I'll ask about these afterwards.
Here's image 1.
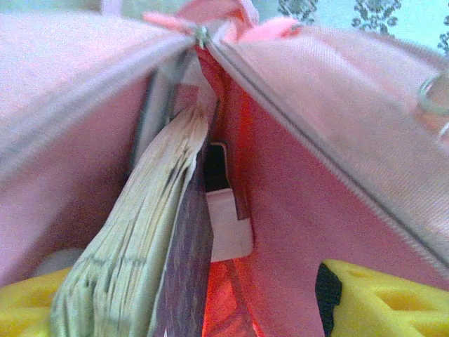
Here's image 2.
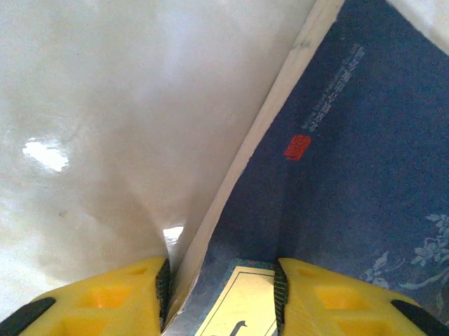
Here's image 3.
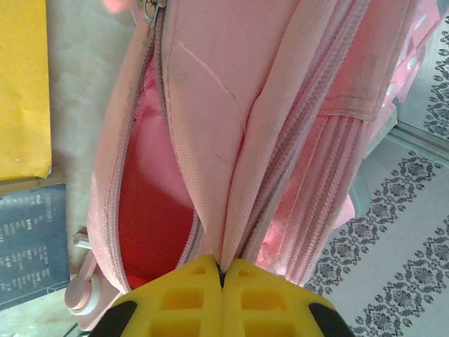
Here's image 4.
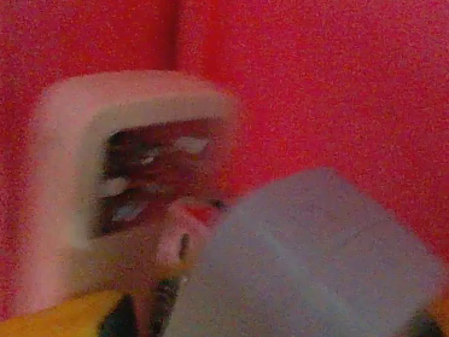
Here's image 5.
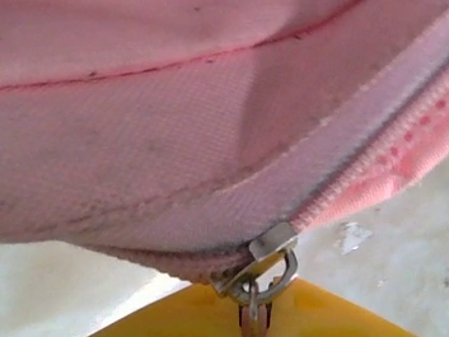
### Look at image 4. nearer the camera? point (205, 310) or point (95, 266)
Point (205, 310)

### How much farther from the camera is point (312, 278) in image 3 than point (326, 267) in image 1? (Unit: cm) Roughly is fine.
53 cm

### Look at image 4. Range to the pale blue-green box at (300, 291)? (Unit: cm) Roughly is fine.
7 cm

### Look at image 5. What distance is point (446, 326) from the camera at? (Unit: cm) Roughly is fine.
24 cm

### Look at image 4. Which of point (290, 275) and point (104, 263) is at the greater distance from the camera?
Point (104, 263)

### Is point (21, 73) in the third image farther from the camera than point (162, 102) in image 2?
Yes

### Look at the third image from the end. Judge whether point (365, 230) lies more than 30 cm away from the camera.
Yes

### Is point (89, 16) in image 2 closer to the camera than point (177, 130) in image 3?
Yes

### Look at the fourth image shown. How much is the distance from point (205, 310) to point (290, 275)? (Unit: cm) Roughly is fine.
2 cm

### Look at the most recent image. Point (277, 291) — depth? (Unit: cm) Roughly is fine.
9 cm

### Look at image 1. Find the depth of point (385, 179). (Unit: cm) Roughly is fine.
8 cm

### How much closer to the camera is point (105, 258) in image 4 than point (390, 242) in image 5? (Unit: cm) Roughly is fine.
11 cm

